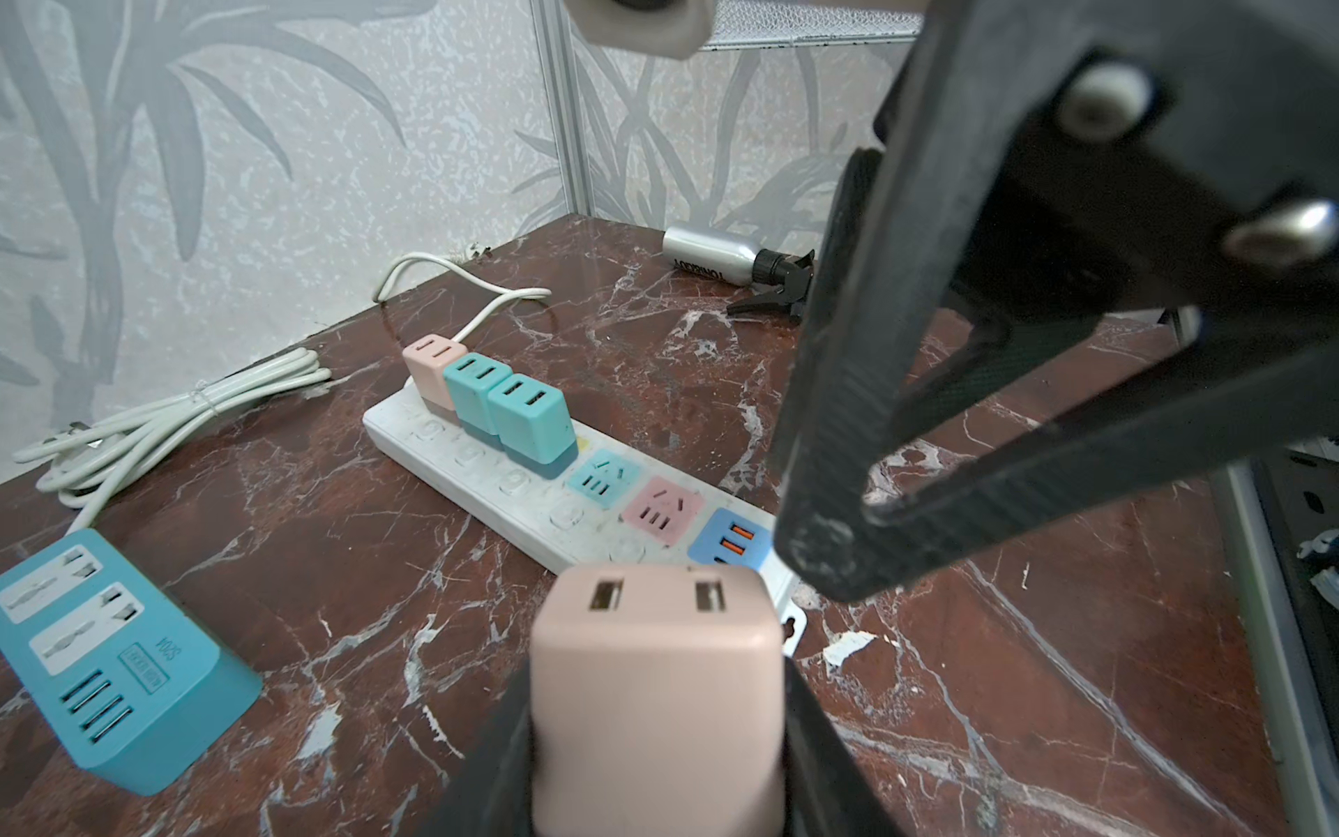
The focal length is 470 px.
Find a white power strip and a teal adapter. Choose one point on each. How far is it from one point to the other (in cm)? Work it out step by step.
White power strip: pixel (560, 527), depth ≈ 24.9 cm
Teal adapter: pixel (137, 687), depth ≈ 20.0 cm
Difference in the image plane ≈ 17.8 cm
Depth difference = 24.9 - 20.0 = 4.9 cm
Straight-line distance = √(difference in the image plane² + depth difference²) = √(17.8² + 4.9²) = 18.5 cm
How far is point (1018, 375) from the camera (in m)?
0.113
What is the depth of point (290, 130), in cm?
45.7
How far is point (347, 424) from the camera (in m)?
0.375
